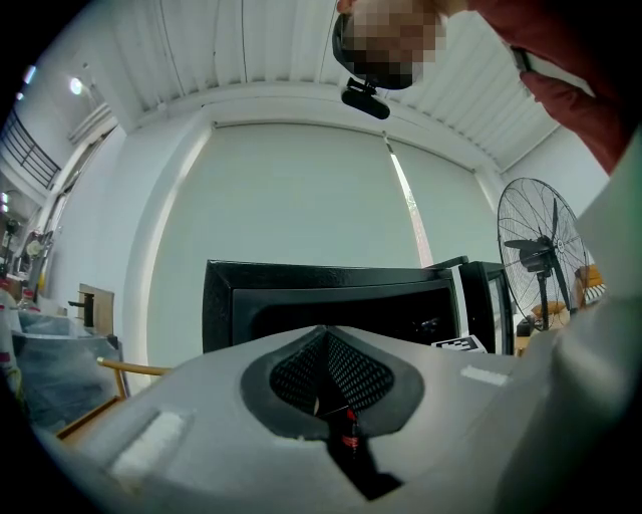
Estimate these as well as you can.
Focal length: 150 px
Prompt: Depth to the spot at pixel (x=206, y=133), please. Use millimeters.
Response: 943

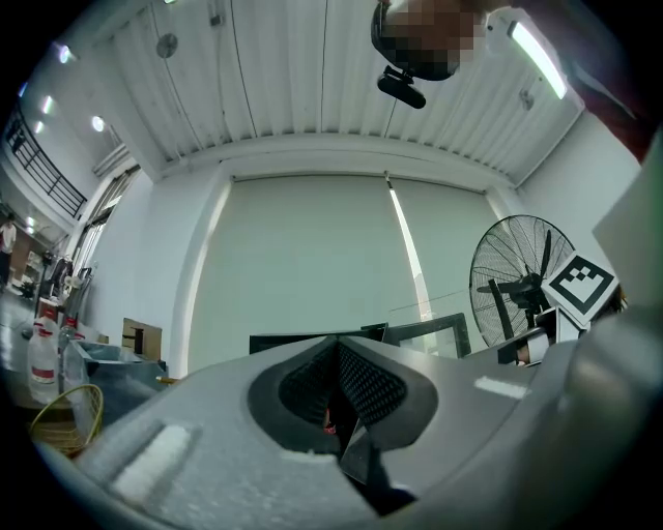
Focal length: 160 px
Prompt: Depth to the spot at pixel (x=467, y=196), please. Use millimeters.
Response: 1679

